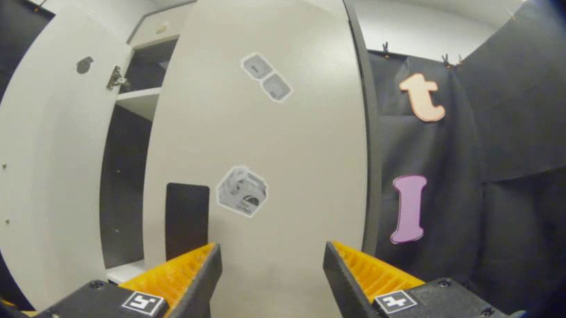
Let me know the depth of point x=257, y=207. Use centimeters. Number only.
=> 26.8
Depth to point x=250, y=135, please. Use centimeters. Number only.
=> 28.0
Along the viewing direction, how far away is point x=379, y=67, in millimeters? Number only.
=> 894
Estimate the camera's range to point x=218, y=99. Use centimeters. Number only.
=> 28.3
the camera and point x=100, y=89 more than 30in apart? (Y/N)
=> N
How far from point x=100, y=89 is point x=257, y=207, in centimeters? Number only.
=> 41.3
